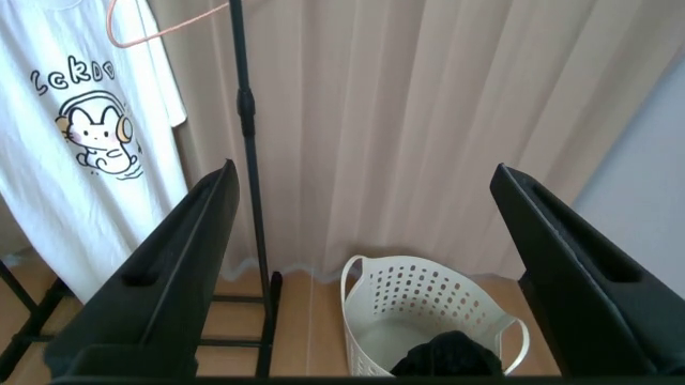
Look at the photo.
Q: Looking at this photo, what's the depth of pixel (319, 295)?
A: Looking through the camera, pixel (319, 295) is about 129.3cm away.
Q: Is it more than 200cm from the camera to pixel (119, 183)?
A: no
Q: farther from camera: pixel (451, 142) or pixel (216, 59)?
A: Comparing pixel (216, 59) and pixel (451, 142), the more distant object is pixel (451, 142).
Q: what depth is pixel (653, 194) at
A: Along the camera's viewing axis, pixel (653, 194) is 86.2cm out.
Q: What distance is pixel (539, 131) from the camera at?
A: The distance from the camera to pixel (539, 131) is 95.8cm.
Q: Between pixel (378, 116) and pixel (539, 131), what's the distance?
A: The estimated distance from pixel (539, 131) to pixel (378, 116) is 45.0cm.
